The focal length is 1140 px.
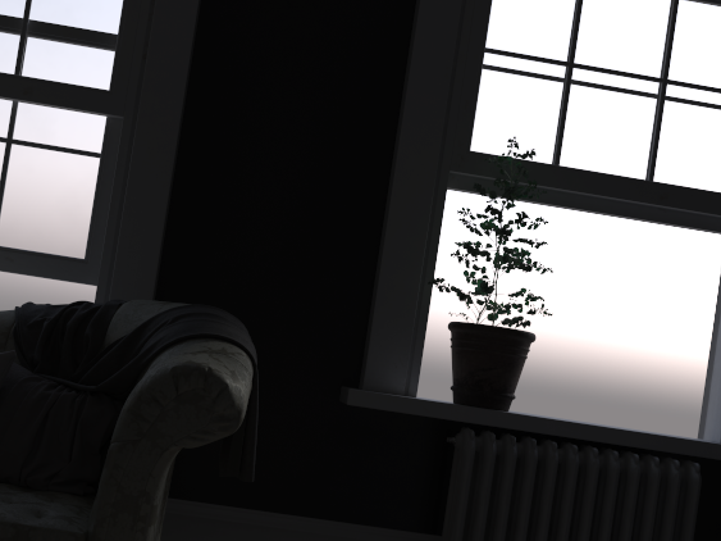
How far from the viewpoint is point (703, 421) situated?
543 centimetres

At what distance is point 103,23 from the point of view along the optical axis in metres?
4.84

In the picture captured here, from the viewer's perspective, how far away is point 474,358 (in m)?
4.72

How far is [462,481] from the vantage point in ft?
15.1

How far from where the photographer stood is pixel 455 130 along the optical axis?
4967mm

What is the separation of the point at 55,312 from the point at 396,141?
1.68 m

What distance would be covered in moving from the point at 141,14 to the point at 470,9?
1.42 meters

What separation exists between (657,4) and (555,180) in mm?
919

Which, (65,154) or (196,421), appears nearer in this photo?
(196,421)

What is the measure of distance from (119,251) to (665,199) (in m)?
2.38

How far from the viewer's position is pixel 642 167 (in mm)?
5082

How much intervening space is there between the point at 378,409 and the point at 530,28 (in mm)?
1793

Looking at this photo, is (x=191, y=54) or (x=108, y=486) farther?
(x=191, y=54)

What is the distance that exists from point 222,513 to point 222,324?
1.43 meters

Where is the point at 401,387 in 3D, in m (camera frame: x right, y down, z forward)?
(0.17, 0.50, 4.83)

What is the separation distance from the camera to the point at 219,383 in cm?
319

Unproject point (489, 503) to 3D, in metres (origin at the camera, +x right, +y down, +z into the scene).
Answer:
(0.55, 0.98, 4.79)

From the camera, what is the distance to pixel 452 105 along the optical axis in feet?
16.3

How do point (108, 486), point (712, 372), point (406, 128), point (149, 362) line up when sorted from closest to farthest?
point (108, 486) < point (149, 362) < point (406, 128) < point (712, 372)

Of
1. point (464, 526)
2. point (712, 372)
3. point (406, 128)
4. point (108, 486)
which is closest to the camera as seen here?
point (108, 486)

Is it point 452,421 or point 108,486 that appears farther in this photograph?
point 452,421

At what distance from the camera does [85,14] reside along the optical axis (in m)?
4.83

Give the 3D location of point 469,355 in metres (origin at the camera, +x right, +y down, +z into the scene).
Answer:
(0.45, 0.36, 4.74)
